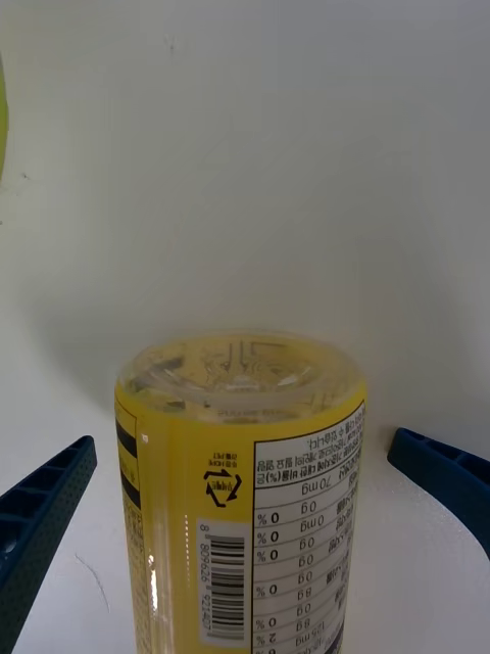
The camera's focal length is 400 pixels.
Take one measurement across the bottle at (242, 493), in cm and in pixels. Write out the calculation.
Real size ≈ 5.5 cm
Endpoints: (123, 493), (355, 493)
Size in the image = 355 - 123 = 232 px
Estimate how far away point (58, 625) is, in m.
0.20
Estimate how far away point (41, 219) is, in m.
0.15
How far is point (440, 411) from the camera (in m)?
0.13
